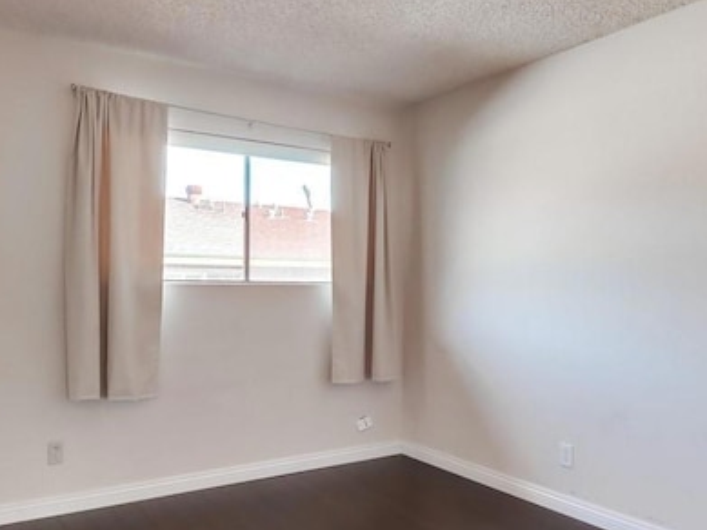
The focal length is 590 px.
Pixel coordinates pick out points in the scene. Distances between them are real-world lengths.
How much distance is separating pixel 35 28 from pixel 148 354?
178 cm

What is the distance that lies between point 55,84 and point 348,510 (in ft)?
9.06

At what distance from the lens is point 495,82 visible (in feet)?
12.3

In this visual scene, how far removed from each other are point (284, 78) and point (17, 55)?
148 cm

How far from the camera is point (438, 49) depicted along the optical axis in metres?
3.32

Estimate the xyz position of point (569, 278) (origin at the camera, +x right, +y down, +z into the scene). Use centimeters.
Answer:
(118, 8, 327)

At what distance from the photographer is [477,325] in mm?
3804

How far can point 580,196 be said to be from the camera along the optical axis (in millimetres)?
3231

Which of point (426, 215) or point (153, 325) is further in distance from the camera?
point (426, 215)

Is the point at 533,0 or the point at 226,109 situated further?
the point at 226,109

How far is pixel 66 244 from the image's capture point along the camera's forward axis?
3040mm

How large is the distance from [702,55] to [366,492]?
283 cm

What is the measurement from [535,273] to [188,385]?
214 centimetres

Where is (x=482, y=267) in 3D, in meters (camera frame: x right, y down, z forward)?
(0.82, 0.02, 3.79)

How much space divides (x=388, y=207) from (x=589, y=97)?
5.05ft

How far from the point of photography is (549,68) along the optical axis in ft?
11.2

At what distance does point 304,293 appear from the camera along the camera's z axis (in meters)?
3.94

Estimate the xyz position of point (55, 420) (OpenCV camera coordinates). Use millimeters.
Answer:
(-1567, 817, 3029)

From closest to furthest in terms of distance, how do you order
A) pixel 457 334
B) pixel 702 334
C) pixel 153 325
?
pixel 702 334, pixel 153 325, pixel 457 334

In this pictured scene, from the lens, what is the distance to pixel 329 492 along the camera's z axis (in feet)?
11.3

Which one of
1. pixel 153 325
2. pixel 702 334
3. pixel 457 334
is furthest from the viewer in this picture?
pixel 457 334

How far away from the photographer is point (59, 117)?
309cm

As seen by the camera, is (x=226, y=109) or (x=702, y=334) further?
(x=226, y=109)
